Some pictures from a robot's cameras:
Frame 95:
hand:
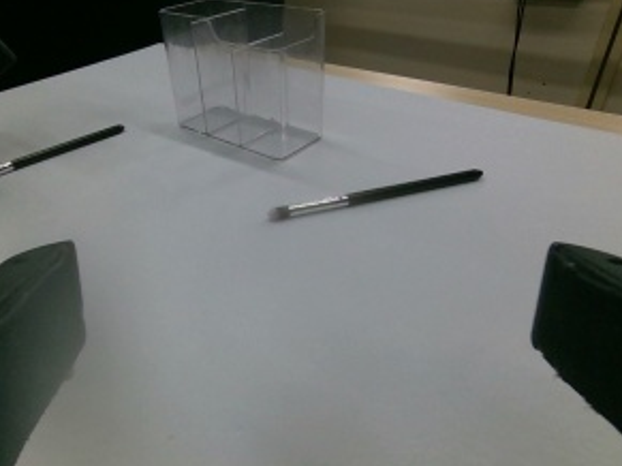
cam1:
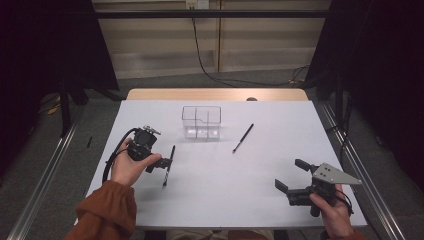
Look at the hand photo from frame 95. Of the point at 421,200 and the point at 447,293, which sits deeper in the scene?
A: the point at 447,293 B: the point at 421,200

B

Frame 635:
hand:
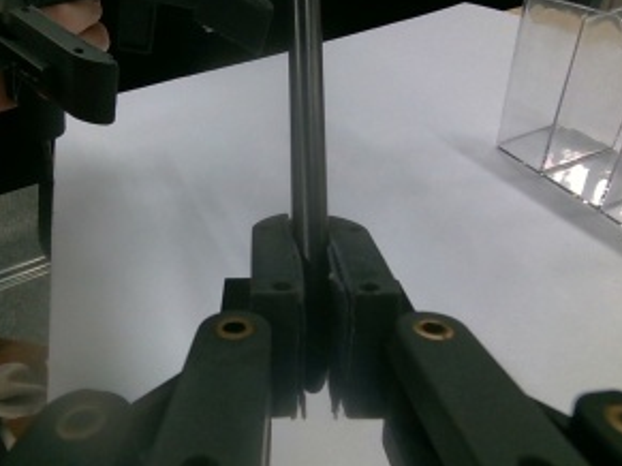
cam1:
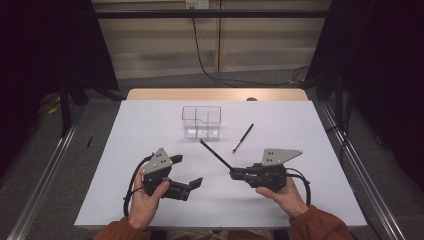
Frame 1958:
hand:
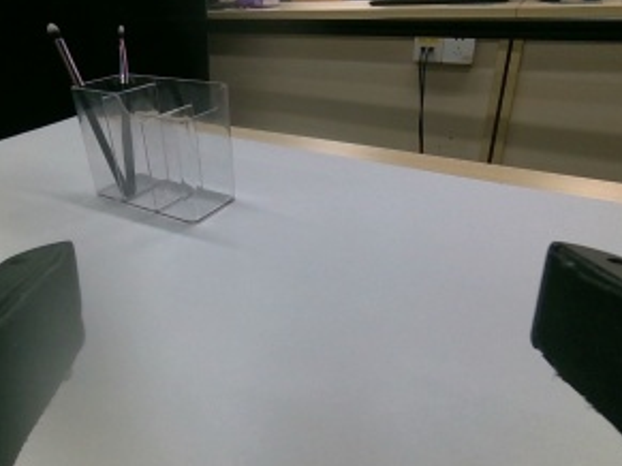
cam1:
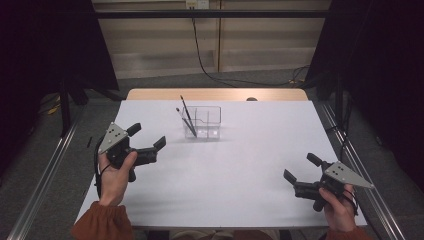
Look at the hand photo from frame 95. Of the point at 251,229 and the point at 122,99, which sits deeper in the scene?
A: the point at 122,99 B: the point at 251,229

A

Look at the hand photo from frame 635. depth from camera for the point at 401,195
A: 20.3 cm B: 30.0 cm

B

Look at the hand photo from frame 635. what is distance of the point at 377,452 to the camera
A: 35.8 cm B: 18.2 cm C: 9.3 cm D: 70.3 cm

B

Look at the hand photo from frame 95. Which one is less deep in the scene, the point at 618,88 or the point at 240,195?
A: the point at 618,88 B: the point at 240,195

B

